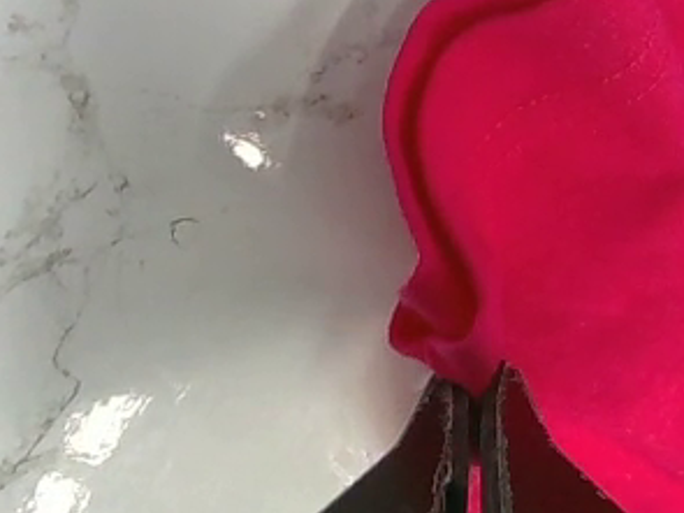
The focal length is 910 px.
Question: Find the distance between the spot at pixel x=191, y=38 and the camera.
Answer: 14 cm

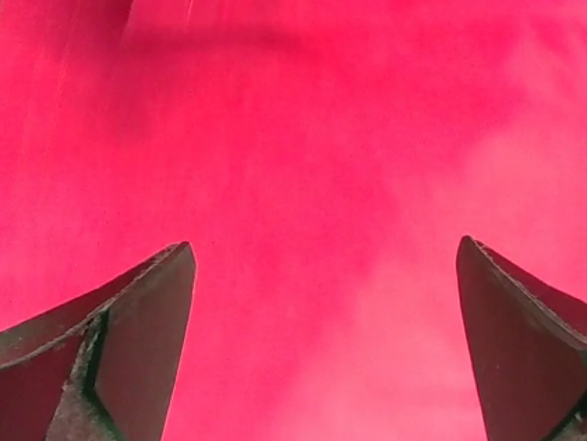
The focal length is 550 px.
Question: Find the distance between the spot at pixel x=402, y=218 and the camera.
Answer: 21 cm

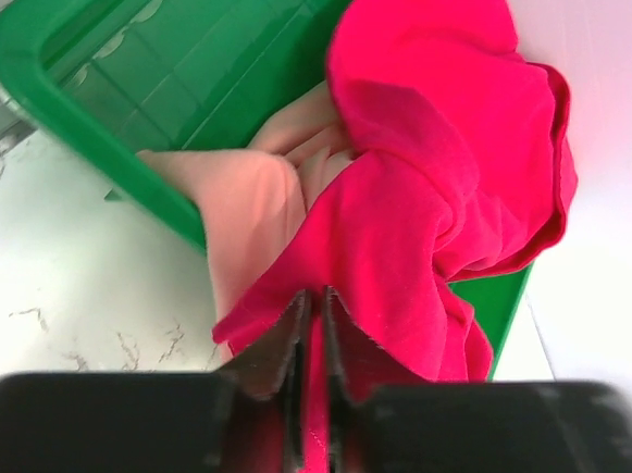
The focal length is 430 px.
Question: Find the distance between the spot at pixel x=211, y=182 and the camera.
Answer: 16 cm

